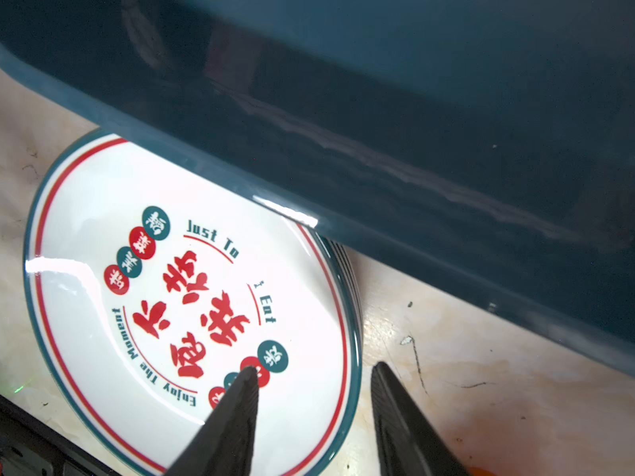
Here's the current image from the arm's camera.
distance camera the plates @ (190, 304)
About 0.160 m
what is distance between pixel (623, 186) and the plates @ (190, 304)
About 0.220 m
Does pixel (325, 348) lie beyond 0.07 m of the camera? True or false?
True
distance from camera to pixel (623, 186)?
About 0.115 m
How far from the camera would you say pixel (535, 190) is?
About 0.123 m
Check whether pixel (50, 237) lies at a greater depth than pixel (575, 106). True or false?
True
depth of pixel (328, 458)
About 0.138 m
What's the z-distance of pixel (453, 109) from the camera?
About 0.123 m
